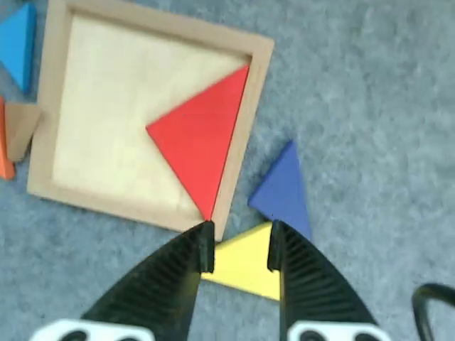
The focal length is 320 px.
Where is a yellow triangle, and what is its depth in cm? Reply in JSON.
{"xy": [240, 257], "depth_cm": 19.3}
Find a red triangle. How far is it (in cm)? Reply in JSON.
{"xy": [192, 136], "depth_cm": 18.2}
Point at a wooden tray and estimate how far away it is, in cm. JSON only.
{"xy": [122, 62], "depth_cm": 18.1}
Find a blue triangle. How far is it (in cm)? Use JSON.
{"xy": [279, 198], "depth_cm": 18.5}
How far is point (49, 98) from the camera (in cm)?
18.5
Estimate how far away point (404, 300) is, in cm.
20.8
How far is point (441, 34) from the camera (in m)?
0.17
